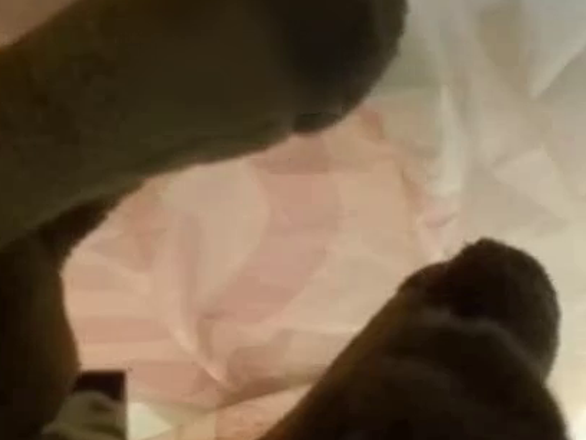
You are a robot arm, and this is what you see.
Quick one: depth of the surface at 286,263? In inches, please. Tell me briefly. The distance between the lens and the surface at 286,263 is 13.5 inches.
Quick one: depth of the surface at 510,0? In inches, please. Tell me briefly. The distance between the lens and the surface at 510,0 is 9.2 inches.
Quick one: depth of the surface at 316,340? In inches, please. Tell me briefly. The distance between the lens and the surface at 316,340 is 15.1 inches.
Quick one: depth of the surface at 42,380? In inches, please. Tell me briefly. The distance between the lens and the surface at 42,380 is 5.7 inches.
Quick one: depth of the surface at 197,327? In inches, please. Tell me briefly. The distance between the lens and the surface at 197,327 is 14.9 inches.
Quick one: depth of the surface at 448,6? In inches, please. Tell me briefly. The distance between the lens and the surface at 448,6 is 9.2 inches.
